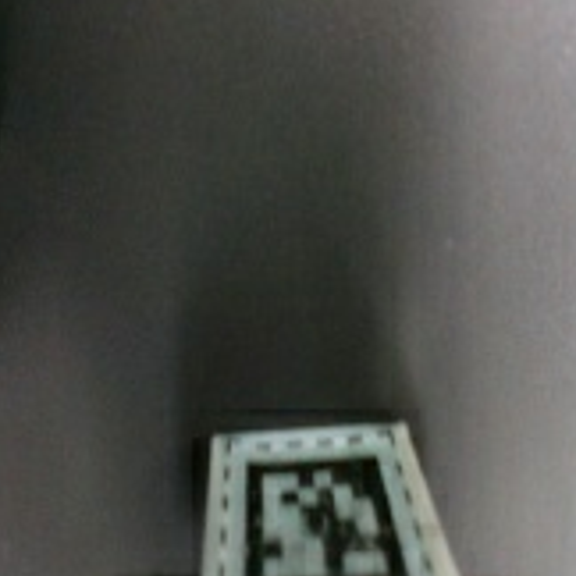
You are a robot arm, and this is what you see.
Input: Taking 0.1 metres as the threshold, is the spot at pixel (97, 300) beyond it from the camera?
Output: no
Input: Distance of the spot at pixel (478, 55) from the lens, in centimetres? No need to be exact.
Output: 8
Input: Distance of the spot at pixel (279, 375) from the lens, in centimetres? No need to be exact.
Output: 9
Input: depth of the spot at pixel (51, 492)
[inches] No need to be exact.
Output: 3
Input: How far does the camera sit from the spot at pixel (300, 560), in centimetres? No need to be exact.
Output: 7
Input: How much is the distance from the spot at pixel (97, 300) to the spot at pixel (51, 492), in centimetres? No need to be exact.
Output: 2
